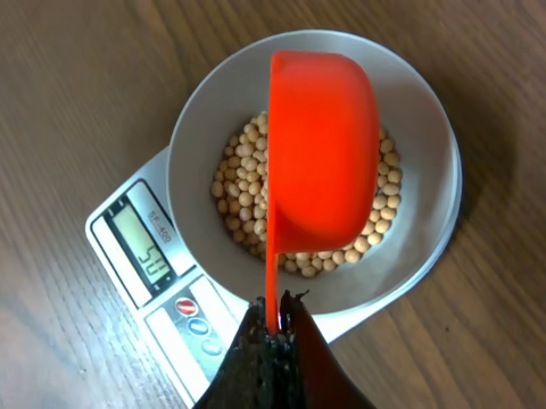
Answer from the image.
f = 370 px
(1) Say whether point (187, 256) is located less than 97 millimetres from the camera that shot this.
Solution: No
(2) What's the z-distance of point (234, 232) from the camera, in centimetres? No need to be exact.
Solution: 18
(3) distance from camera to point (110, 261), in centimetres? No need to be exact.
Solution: 24
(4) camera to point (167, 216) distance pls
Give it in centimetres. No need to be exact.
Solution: 23
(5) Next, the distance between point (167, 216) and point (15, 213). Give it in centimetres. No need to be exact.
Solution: 14
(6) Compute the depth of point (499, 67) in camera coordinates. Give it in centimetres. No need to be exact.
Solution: 22
